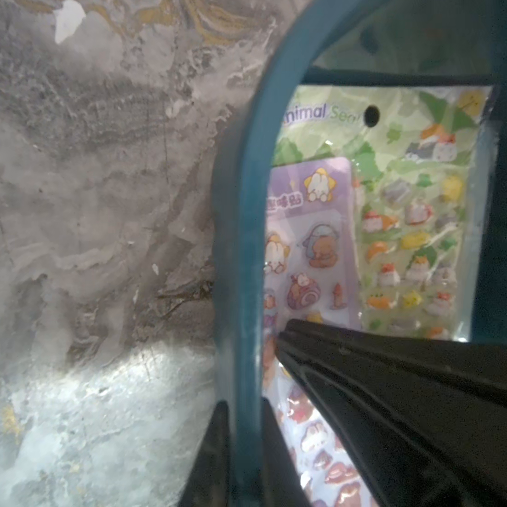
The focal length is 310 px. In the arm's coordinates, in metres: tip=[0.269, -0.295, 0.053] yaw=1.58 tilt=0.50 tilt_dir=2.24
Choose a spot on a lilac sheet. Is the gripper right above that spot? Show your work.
Lilac sheet: at (311, 242)
Spot straight below the gripper: (207, 351)
Gap right in the picture ≈ 0.041 m
Gap up in the picture ≈ 0.043 m
Picture right, in the arm's axes = (cos(yaw), sin(yaw)) = (cos(1.58), sin(1.58)) = (-0.009, 1.000)
Picture up, in the arm's axes = (-sin(yaw), cos(yaw)) = (-1.000, -0.009)
Move = gap right × picture right + gap up × picture up = 0.041 × (-0.009, 1.000) + 0.043 × (-1.000, -0.009) = (-0.043, 0.041) m
New position = tip + move = (0.269, -0.295) + (-0.043, 0.041) = (0.226, -0.254) m
Distance to move = √((-0.043)² + 0.041²) = 0.059 m
Lined up (within 0.02 m)? 0.059 ≥ 0.02, so no
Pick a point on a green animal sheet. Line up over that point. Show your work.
Green animal sheet: at (415, 222)
Spot straight below the gripper: (207, 351)
Gap right in the picture ≈ 0.089 m
Gap up in the picture ≈ 0.048 m
Picture right, in the arm's axes = (cos(yaw), sin(yaw)) = (cos(1.58), sin(1.58)) = (-0.009, 1.000)
Picture up, in the arm's axes = (-sin(yaw), cos(yaw)) = (-1.000, -0.009)
Move = gap right × picture right + gap up × picture up = 0.089 × (-0.009, 1.000) + 0.048 × (-1.000, -0.009) = (-0.049, 0.089) m
New position = tip + move = (0.269, -0.295) + (-0.049, 0.089) = (0.220, -0.206) m
Distance to move = √((-0.049)² + 0.089²) = 0.102 m
Lined up to begin with (within 0.02 m)? 0.102 ≥ 0.02, so no
